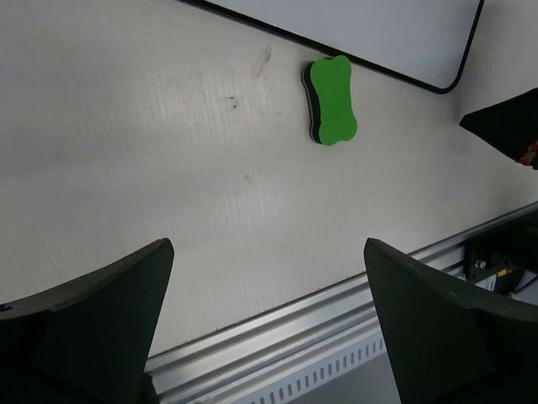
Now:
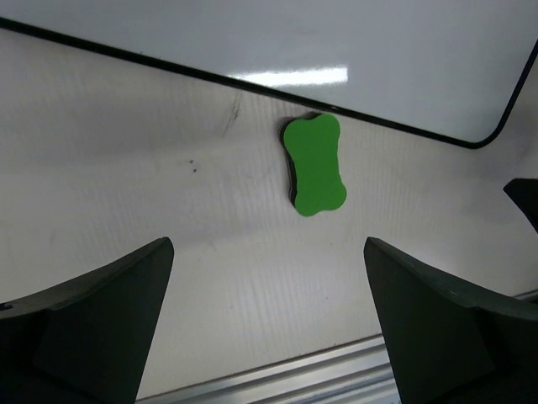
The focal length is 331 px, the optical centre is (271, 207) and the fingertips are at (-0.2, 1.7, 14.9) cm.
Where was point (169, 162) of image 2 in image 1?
[213, 98]
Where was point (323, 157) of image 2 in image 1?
[339, 93]
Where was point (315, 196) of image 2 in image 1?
[334, 127]
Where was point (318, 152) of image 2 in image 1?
[335, 89]
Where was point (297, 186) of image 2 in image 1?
[320, 118]
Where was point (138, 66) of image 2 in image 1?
[188, 8]
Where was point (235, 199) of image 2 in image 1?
[267, 133]
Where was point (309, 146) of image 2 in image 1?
[329, 84]
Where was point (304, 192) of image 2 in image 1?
[326, 123]
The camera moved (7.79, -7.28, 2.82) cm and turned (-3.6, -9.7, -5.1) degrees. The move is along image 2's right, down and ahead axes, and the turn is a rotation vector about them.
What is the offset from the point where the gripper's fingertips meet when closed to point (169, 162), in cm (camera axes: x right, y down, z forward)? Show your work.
Match in image 1: (213, 98)
Lens distortion: small
With the camera's turn undone = (213, 98) rotated by (3.6, 9.7, 5.1) degrees = (280, 74)
Shift in x = 280 - 169 = 111 px
Pixels from centre = 280 - 271 = 9 px
Depth = (focal length * move right - pixels from centre * move ahead) / shift = (331 * 7.79 - 9 * 2.82) / 111 = (2578.49 - 25.38) / 111 = 2553.11 / 111 = 23.0 cm
Right of the camera = (x - centre x) * depth / focal length = (169 - 271) * 23.0 / 331 = -7.1 cm
Down from the camera = (y - centre y) * depth / focal length = (162 - 207) * 23.0 / 331 = -3.1 cm
From the fingertips = (right, down, depth) - fingertips = (-7.1, -3.1, 23.0) - (-0.2, 1.7, 14.9) = (-6.9, -4.8, 8.1) cm
Between the fingers? no
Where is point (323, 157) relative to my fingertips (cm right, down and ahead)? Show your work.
Match in image 1: (339, 93)
Lens distortion: small
With the camera's turn undone = (339, 93) rotated by (3.6, 9.7, 5.1) degrees = (414, 72)
Shift in x = 414 - 323 = 91 px
Pixels from centre = 414 - 271 = 143 px
Depth = (focal length * move right - pixels from centre * move ahead) / shift = (331 * 7.79 - 143 * 2.82) / 91 = (2578.49 - 403.26) / 91 = 2175.23 / 91 = 23.9 cm
Right of the camera = (x - centre x) * depth / focal length = (323 - 271) * 23.9 / 331 = 3.8 cm
Down from the camera = (y - centre y) * depth / focal length = (157 - 207) * 23.9 / 331 = -3.6 cm
From the fingertips = (right, down, depth) - fingertips = (3.8, -3.6, 23.9) - (-0.2, 1.7, 14.9) = (4.0, -5.3, 9.0) cm
Between the fingers? no
